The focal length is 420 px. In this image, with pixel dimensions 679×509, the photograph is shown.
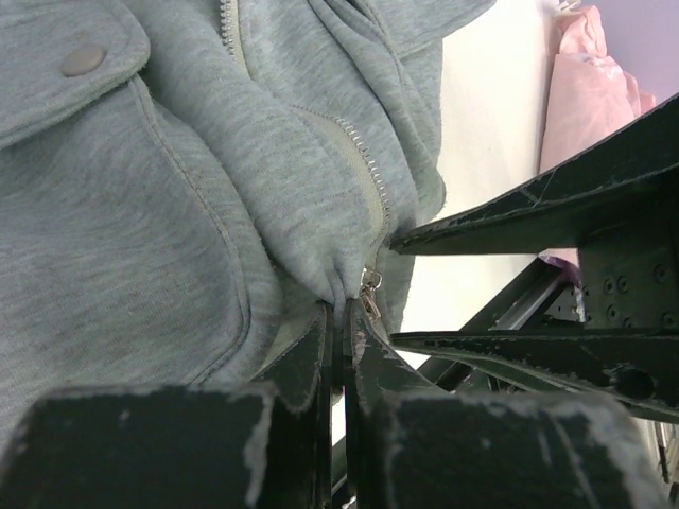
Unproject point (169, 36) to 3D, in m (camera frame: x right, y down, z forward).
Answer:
(-0.062, -0.077, 0.145)

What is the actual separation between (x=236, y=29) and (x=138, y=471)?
0.548ft

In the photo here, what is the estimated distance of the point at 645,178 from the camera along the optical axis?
4.26 inches

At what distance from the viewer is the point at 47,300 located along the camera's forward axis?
115 mm

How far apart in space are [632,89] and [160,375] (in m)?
0.601

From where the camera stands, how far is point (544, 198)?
0.127 m

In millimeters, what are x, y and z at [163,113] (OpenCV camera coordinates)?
(-60, -46, 135)

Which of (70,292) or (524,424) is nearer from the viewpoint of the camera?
(524,424)

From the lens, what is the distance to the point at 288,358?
3.58 inches

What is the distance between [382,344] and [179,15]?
138 mm

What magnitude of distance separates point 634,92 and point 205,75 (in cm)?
55.5

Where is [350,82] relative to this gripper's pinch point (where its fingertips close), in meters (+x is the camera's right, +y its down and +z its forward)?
(0.004, -0.095, 0.034)

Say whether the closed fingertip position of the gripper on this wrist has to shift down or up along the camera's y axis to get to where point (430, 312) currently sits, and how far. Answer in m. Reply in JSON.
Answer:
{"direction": "down", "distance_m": 0.030}

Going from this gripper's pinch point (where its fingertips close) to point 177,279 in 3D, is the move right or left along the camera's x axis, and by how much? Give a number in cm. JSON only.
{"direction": "left", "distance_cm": 4.9}

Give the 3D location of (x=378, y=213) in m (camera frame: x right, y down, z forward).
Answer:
(0.011, -0.014, 0.145)

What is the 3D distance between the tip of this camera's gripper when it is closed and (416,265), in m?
0.198

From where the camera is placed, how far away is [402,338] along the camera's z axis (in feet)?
0.500

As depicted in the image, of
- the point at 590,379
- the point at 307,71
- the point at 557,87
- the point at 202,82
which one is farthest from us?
the point at 557,87

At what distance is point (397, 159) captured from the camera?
0.174 m

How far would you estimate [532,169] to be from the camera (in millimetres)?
466

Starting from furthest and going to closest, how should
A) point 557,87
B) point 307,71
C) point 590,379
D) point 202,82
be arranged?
1. point 557,87
2. point 307,71
3. point 202,82
4. point 590,379

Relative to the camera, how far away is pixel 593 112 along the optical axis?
0.447 meters

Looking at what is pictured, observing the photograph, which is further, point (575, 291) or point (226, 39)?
point (575, 291)

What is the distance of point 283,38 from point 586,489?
189 mm

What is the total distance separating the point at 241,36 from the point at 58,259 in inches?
4.12

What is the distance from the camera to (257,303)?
0.408 ft

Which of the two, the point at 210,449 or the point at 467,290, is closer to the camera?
the point at 210,449
